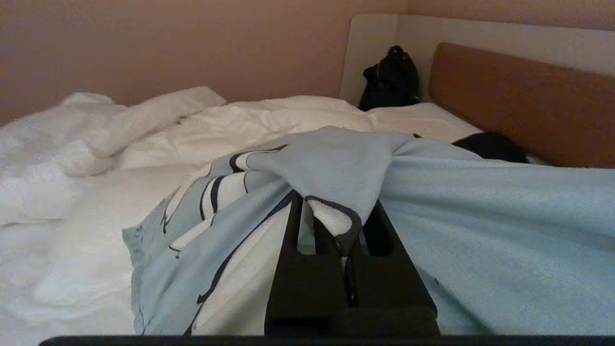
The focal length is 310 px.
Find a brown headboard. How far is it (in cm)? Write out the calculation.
Position in the image: (536, 101)
Edges: (517, 143), (535, 61)
Span in pixels = sqrt((535 - 517)^2 + (143 - 61)^2) = 84 px
Real span ≈ 29.4 cm
Depth = focal length * real span / span in pixels = 310 * 29.4 / 84 = 108.5 cm
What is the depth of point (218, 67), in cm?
198.7
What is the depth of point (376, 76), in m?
1.809
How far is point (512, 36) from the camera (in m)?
1.209
